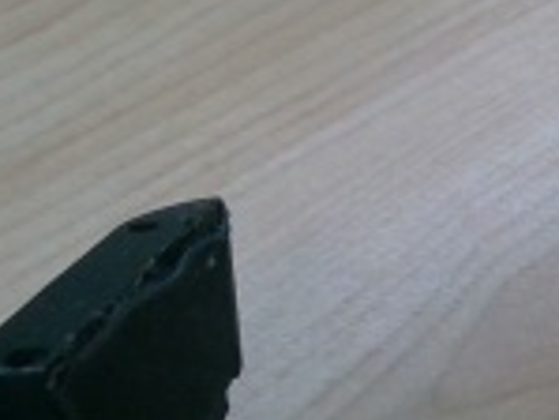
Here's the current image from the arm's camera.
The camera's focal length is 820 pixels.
Q1. Which one's further back, the point at (429, 80) or the point at (136, 384)?
Options: the point at (429, 80) | the point at (136, 384)
A1. the point at (429, 80)

Q2. Where along the depth axis is the point at (429, 170), counting from the camera?
Options: 5.7 inches | 8.6 inches
A2. 5.7 inches

Q3. Which is farther away in this picture, the point at (534, 290) or the point at (54, 253)?
Options: the point at (54, 253) | the point at (534, 290)
A3. the point at (54, 253)

Q4. I'm checking: the point at (178, 65) further than 3 inches from the camera?
Options: Yes | No
A4. Yes

Q5. Please report the distance between the lens and the point at (24, 80).
Options: 3.0 inches | 2.0 inches | 4.5 inches | 6.7 inches
A5. 6.7 inches

Q6. Find the distance between the point at (136, 384) and the point at (54, 253).
Options: 9.8 inches | 3.0 inches | 5.4 inches | 17.7 inches
A6. 3.0 inches

